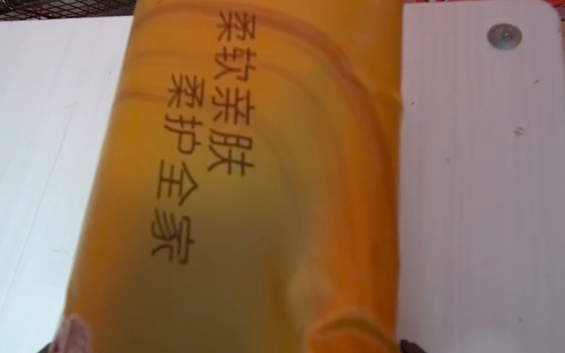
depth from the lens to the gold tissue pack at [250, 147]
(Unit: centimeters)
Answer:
It's about 7.3 cm away.
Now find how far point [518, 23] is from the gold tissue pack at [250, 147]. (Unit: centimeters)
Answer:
Looks like 14.9 cm.
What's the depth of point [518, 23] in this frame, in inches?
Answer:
It's 6.2 in away.
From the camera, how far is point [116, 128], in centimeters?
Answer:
It's 7.4 cm away.
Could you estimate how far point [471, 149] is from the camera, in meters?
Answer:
About 0.143 m from the camera.
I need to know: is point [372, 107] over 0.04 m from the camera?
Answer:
Yes.
